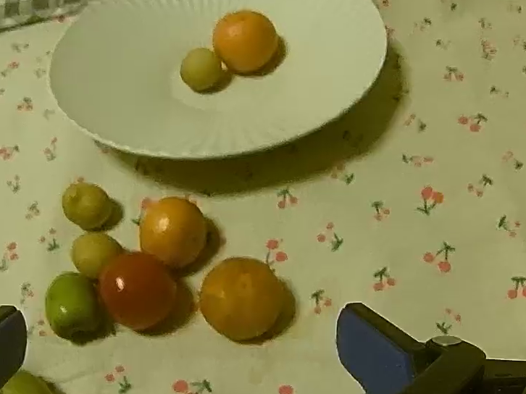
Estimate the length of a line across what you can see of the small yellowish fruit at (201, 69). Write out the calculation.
Actual span ~ 2.9 cm
Edges: (186, 54), (219, 87)
Span in pixels = sqrt((219 - 186)**2 + (87 - 54)**2) = 47 px
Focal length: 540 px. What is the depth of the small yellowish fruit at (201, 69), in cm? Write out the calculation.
Depth = focal length * actual span / span in pixels = 540 * 2.9 / 47 = 33.3 cm
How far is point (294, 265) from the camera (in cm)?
24.9
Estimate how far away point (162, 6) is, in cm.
37.7
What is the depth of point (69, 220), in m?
0.290
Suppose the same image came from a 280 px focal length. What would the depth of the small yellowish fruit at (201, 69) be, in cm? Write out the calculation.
Depth = focal length * actual span / span in pixels = 280 * 2.9 / 47 = 17.3 cm
